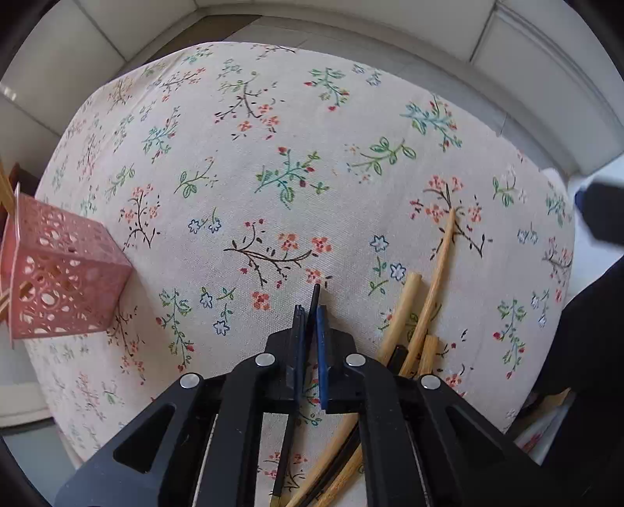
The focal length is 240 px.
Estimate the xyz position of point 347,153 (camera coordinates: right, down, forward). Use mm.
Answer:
(22, -63, 138)

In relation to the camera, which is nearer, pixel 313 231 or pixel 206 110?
pixel 313 231

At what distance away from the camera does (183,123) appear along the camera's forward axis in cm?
15.8

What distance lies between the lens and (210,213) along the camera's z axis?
0.141m

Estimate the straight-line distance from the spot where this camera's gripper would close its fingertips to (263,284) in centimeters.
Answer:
3.2

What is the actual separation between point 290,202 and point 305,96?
0.087 meters

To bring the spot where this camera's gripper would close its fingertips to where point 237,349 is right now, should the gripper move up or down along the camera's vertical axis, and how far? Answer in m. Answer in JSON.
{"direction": "down", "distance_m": 0.019}

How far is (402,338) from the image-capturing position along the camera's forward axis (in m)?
0.119

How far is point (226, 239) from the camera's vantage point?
0.137 metres

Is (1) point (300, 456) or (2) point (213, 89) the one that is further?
(2) point (213, 89)

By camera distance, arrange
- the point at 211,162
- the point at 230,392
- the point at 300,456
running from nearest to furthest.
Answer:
the point at 230,392, the point at 300,456, the point at 211,162

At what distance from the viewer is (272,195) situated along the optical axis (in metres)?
0.138

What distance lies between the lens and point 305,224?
0.134m

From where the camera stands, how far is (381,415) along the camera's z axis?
54 mm

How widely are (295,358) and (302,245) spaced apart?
0.212 ft

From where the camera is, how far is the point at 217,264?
5.32 inches

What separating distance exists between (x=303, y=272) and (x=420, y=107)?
5.68 inches

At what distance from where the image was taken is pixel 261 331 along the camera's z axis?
0.416 ft

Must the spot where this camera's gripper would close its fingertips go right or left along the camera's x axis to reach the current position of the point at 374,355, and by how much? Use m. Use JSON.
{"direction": "right", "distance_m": 0.034}

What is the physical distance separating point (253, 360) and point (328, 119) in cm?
14.8

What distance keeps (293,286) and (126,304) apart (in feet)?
0.435

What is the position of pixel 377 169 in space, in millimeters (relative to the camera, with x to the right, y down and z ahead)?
(39, -52, 135)

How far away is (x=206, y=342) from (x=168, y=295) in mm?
41

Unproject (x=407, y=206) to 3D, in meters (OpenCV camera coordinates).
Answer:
(0.055, -0.028, 0.130)

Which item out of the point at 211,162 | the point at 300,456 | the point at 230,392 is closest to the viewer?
the point at 230,392

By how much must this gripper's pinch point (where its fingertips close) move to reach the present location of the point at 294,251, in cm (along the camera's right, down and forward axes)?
(-0.9, -3.7, 0.1)

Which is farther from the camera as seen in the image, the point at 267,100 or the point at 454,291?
the point at 267,100
